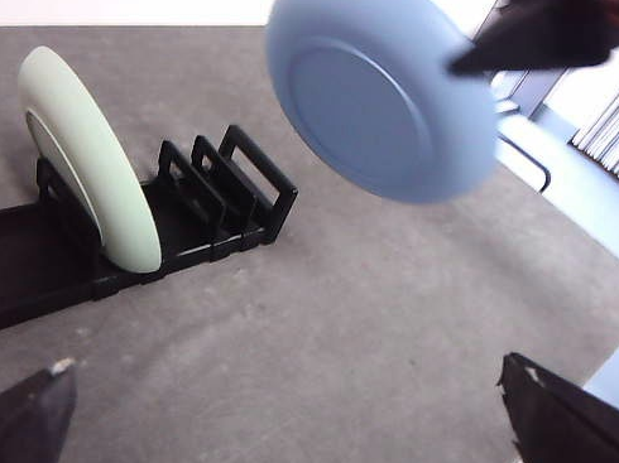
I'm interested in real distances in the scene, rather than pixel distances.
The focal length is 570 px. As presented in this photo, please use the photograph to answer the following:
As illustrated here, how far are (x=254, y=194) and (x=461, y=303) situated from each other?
0.291m

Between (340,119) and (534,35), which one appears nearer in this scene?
(534,35)

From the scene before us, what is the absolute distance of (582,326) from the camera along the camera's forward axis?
2.508 ft

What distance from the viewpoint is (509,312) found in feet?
2.378

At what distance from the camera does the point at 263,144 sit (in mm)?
785

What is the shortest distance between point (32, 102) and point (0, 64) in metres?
0.340

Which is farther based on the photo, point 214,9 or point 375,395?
point 214,9

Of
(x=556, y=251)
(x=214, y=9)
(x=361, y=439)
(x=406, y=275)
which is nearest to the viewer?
(x=361, y=439)

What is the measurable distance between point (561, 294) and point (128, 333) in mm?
586

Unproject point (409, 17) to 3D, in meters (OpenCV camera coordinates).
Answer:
(0.059, -0.128, 0.345)

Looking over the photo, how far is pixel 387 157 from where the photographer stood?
1.384ft

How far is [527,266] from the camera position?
2.676 ft

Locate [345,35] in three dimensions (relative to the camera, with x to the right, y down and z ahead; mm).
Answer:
(23, -124, 367)

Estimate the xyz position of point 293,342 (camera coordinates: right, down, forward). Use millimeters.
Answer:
(-15, 108, 554)

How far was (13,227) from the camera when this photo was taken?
51.6 cm

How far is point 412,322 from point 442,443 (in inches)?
5.62

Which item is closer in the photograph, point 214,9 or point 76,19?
point 76,19

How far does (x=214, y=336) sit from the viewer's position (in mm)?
522

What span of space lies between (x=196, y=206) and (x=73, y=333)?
0.636 feet

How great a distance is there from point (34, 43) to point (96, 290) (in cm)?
43.1

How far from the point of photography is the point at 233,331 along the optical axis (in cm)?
53.6

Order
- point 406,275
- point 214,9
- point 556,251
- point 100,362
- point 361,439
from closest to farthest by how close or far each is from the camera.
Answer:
1. point 100,362
2. point 361,439
3. point 406,275
4. point 556,251
5. point 214,9

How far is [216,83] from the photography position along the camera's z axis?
33.65 inches
